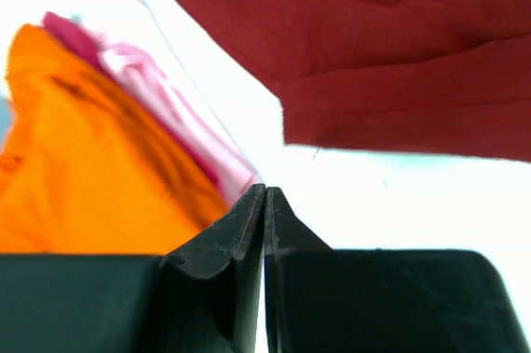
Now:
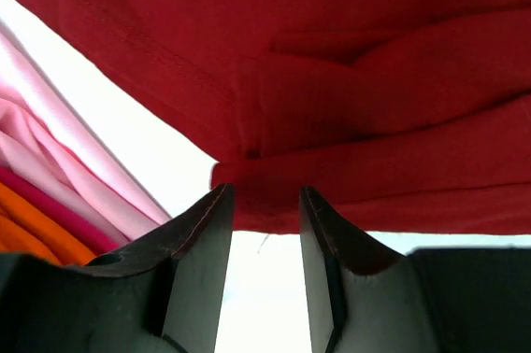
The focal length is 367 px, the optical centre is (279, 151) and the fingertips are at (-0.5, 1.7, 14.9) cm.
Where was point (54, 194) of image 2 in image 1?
[167, 119]
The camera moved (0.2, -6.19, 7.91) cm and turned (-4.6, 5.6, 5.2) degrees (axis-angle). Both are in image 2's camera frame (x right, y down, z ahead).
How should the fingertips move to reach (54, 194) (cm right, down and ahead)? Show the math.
Same point in image 1: (167, 119)
Lens distortion: small
Without the rotation = (167, 119) rotated by (4.6, -5.6, -5.2) degrees = (121, 100)
Parallax in y = 100 - 194 = -94 px
Pixels from centre = 100 - 151 = -51 px
Depth = (focal length * move down - pixels from centre * move ahead) / parallax = (367 * (-6.19) - (-51) * 7.91) / (-94) = (-2271.73 - (-403.41)) / (-94) = -1868.32 / (-94) = 19.9 cm
Right of the camera ≈ -12.4 cm
Down from the camera ≈ 2.4 cm
From the fingertips = (right, down, depth) - fingertips = (-12.4, 2.4, 19.9) - (-0.5, 1.7, 14.9) = (-11.9, 0.7, 5.0) cm
Between the fingers? no
